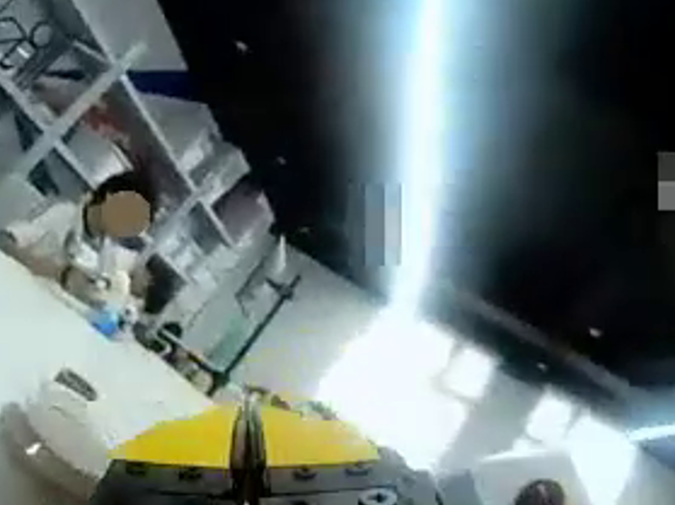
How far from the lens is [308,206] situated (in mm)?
5085

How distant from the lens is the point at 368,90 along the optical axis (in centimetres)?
298.5

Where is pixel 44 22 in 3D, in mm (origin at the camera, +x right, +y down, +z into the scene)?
(-1772, -1369, 2513)

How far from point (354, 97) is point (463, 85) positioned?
855 millimetres

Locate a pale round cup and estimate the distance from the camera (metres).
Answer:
(64, 419), 0.225 metres

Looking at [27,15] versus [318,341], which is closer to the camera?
[27,15]

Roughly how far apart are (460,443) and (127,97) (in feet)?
13.954

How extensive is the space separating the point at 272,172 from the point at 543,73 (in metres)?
3.176

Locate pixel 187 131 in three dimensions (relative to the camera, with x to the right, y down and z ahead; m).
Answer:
(-1.124, -0.900, 3.648)

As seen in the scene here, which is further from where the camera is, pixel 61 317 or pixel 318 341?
pixel 318 341

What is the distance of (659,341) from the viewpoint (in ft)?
10.940

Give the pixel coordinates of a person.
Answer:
[105,233]

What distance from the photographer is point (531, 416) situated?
4767mm

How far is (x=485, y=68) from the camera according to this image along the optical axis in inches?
90.65

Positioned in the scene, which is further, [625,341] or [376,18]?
[625,341]

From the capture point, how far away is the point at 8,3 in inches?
87.50

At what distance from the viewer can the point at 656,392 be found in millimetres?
4002

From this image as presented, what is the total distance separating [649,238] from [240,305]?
2.276 metres

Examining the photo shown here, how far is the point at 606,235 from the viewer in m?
2.791
